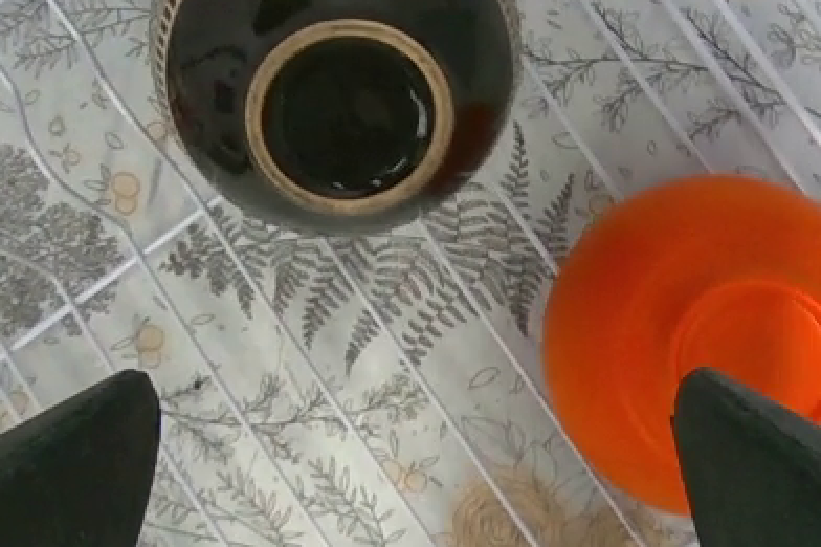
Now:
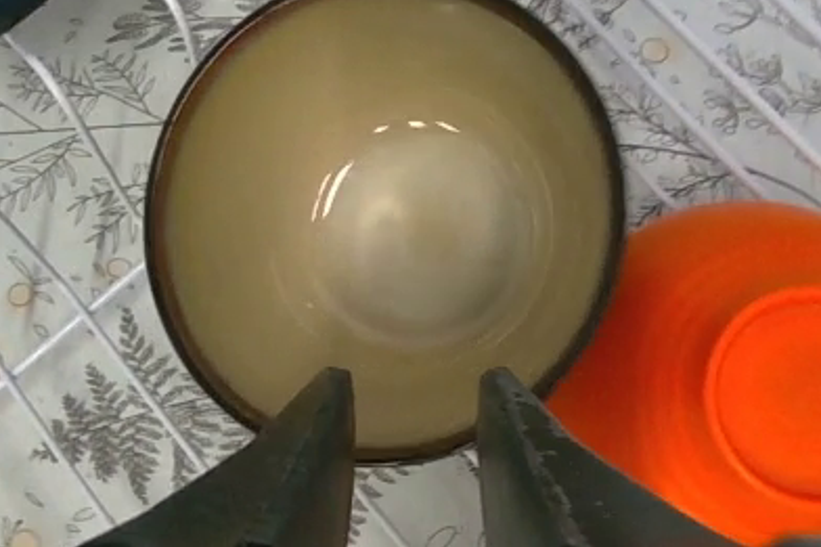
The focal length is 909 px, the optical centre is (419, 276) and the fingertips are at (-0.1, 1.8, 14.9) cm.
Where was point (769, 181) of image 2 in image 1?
[813, 115]
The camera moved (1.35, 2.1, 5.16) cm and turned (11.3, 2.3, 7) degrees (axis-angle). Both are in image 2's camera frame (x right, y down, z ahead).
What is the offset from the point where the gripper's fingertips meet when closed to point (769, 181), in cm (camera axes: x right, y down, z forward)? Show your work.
In image 1: (813, 115)
Lens distortion: small
Corrected for the turn = (813, 115) rotated by (-11.3, -2.3, -7) degrees = (752, 254)
Parallax in y = 254 − 181 = 73 px
Pixels from centre = 254 − 276 = -22 px
Depth = (focal length × move down − pixels from centre × move ahead) ÷ parallax = (909 × 2.1 − (-22) × 5.16) ÷ 73 = (1908.9 − (-113.52)) ÷ 73 = 2022.42 ÷ 73 = 27.7 cm
Right of the camera = (x − centre x) × depth ÷ focal length = (769 − 419) × 27.7 ÷ 909 = 10.7 cm
Down from the camera = (y − centre y) × depth ÷ focal length = (181 − 276) × 27.7 ÷ 909 = -2.9 cm
From the fingertips = (right, down, depth) − fingertips = (10.7, -2.9, 27.7) − (-0.1, 1.8, 14.9) = (10.8, -4.7, 12.8) cm
Between the fingers? no
